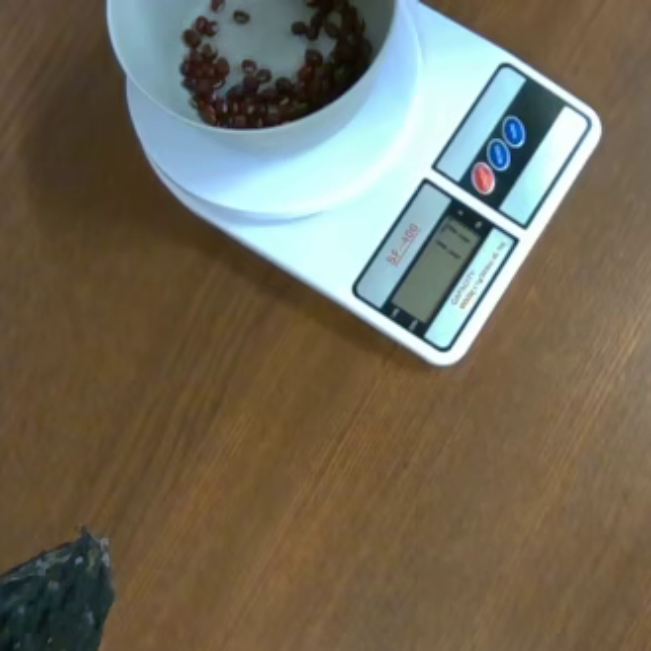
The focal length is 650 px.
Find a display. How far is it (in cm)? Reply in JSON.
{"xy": [450, 248], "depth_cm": 31.4}
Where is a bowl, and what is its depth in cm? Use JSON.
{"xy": [256, 42], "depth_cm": 30.3}
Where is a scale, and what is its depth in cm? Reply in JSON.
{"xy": [402, 214], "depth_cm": 31.3}
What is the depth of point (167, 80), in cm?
29.0
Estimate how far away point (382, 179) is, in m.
0.314
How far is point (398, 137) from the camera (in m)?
0.311
